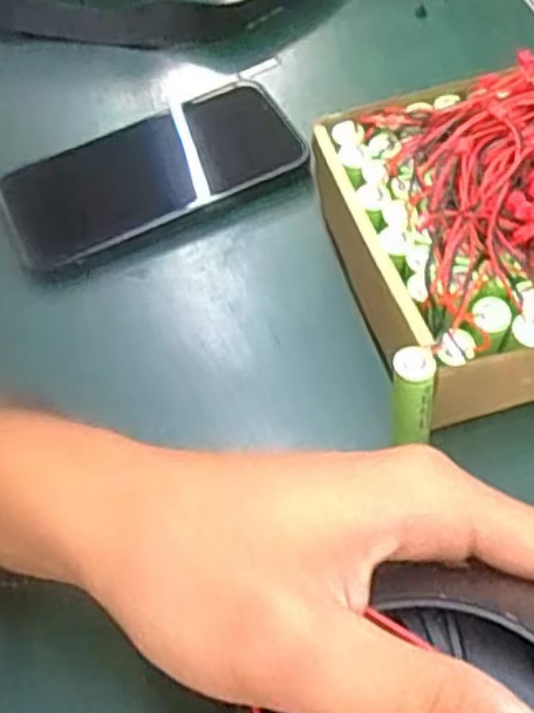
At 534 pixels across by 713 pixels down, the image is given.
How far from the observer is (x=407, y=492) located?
0.679 ft

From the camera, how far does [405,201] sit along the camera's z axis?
326mm

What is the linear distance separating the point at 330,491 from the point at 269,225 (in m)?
0.204

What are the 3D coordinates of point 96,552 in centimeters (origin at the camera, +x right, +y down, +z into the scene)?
(-4.2, 4.8, 21.0)

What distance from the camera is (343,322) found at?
35.6cm

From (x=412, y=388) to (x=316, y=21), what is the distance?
28.1 cm

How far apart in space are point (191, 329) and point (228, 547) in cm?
17.9

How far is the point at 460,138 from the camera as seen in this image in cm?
31.8

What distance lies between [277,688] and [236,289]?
0.694ft

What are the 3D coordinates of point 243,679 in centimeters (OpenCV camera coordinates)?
(-0.5, 7.1, 19.1)

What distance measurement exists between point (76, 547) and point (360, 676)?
7.7 centimetres

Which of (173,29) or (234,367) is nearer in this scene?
(234,367)

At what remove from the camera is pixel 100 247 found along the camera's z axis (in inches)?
15.01

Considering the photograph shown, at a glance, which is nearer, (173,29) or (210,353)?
(210,353)

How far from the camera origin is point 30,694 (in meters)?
0.298

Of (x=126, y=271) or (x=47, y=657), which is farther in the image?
(x=126, y=271)

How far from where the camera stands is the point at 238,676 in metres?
0.192

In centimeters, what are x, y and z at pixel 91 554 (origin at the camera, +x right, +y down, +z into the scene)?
(-4.3, 4.8, 21.0)

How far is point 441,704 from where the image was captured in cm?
18.2

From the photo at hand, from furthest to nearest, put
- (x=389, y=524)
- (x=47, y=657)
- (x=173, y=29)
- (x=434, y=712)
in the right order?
(x=173, y=29) > (x=47, y=657) > (x=389, y=524) > (x=434, y=712)

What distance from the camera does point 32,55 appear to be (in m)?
0.480

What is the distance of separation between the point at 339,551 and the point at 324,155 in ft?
0.643

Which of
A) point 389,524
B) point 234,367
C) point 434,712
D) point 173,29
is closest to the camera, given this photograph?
point 434,712
